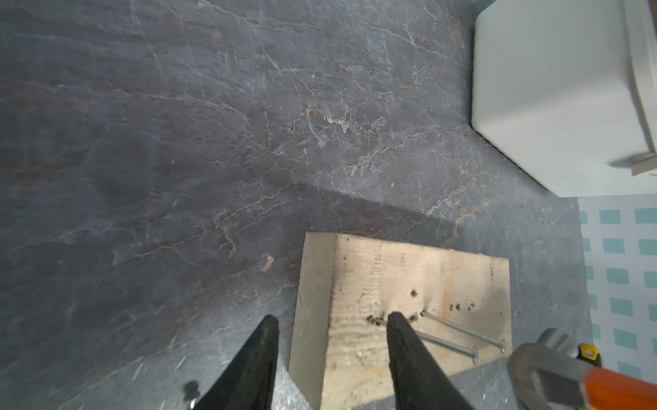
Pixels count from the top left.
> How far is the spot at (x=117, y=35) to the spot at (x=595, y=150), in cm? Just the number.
41.1
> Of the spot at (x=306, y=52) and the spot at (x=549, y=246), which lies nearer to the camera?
spot at (x=306, y=52)
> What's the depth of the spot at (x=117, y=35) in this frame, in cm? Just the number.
10.8
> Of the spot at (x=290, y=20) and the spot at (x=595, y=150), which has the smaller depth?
spot at (x=290, y=20)
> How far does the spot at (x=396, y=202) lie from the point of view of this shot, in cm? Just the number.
20.1
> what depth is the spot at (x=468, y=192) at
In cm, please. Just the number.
26.8
